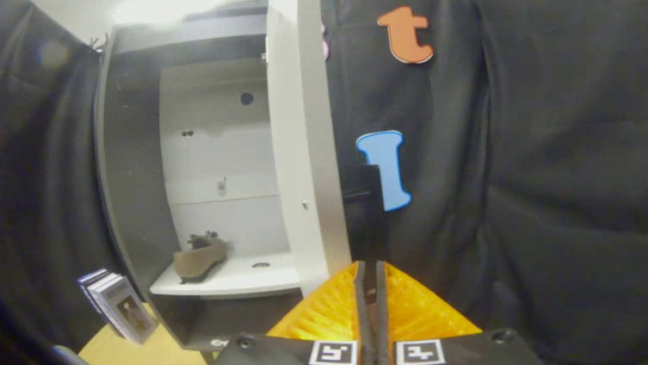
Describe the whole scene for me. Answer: A gripper with a pair of fingers is pointing toward a wall draped in dark cloth with letter cutouts on it. To the left is an open cabinet with a pale interior and a brownish object near the bottom. Some books or cases sit on a light wooden surface at the lower left.
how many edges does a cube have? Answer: 12 edges
I'd like to know which is nearer the camera: the spot at pixel (x=381, y=80) or the spot at pixel (x=259, y=132). Answer: spot at pixel (x=259, y=132)
I'm trying to tell which is farther from the camera, the spot at pixel (x=390, y=159) or the spot at pixel (x=272, y=216). Answer: spot at pixel (x=390, y=159)
Is the spot at pixel (x=232, y=278) in front of the spot at pixel (x=489, y=22), as seen from the camera? Answer: Yes
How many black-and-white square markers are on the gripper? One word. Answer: Two
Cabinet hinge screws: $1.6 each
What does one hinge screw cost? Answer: $1.6 each
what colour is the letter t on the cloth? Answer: The letter t is orange.
